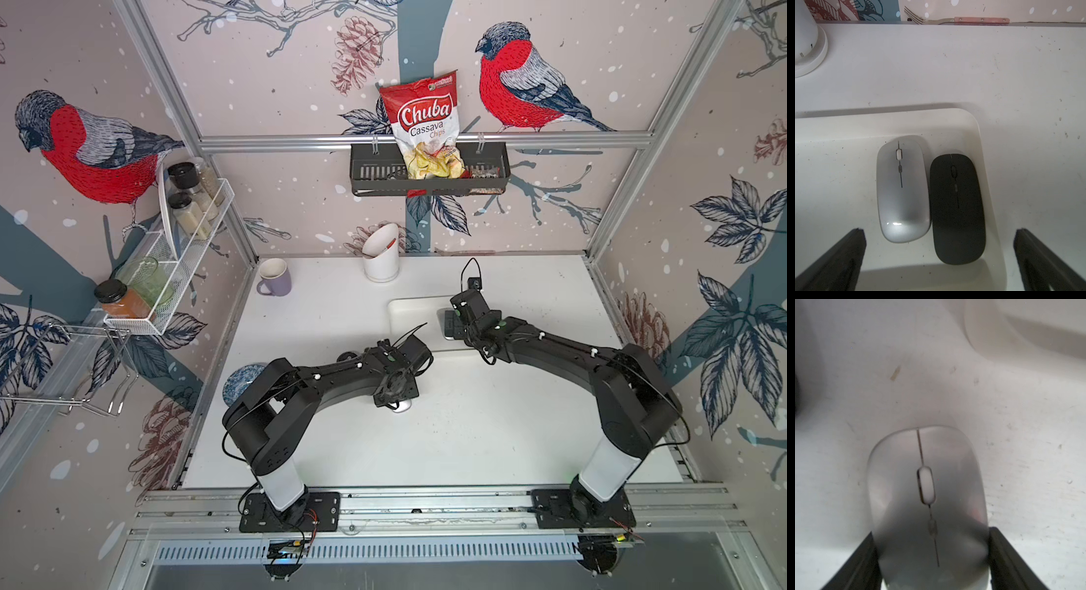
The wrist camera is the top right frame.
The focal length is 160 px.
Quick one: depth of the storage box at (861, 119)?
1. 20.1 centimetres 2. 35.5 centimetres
1
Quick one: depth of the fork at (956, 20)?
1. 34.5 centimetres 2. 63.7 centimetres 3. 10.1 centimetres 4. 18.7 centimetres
1
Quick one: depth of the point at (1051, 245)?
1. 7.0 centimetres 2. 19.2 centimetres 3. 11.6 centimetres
2
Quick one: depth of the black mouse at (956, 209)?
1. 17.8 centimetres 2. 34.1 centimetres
1
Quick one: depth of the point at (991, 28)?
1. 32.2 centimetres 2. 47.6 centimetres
1
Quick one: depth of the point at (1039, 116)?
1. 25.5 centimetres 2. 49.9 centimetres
1
